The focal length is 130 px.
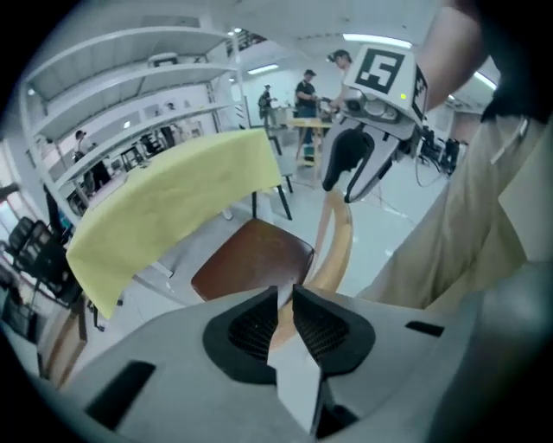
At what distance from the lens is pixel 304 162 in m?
1.488

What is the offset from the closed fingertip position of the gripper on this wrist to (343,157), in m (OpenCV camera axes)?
(0.091, -0.155, 0.074)

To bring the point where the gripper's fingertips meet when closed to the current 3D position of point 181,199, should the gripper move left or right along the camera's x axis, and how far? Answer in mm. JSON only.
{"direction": "left", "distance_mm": 306}

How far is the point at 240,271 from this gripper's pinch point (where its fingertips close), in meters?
0.374

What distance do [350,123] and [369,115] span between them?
3.2cm

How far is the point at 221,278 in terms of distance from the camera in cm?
41.1

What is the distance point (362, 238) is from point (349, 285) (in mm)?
438

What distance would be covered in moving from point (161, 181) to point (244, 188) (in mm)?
337

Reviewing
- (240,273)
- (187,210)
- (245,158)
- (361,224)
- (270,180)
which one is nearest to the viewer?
(187,210)

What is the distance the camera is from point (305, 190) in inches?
58.82

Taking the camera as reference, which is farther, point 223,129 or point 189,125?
point 189,125

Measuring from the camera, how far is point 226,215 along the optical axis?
3.932 feet

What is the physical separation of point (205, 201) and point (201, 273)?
0.266m

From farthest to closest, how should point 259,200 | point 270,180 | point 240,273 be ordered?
point 259,200, point 270,180, point 240,273

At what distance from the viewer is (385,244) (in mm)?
909

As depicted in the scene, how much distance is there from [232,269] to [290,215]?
0.783 m

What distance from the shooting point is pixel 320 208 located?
1.270m

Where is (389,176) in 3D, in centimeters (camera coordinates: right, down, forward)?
(176.2, -74.1, 171.1)

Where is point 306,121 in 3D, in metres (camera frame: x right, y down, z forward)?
(0.277, -1.102, 1.210)

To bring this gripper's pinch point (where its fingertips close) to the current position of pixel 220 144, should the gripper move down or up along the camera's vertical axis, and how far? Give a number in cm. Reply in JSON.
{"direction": "up", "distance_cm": 32.2}

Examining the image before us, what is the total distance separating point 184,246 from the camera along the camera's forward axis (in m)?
1.013

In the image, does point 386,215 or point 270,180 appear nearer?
point 270,180

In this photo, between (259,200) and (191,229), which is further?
(259,200)

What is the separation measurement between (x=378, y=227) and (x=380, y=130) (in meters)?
1.218

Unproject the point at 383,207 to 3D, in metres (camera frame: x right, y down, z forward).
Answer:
(1.127, -0.167, 1.226)

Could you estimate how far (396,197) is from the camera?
1334 mm

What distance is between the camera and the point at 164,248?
0.319 metres
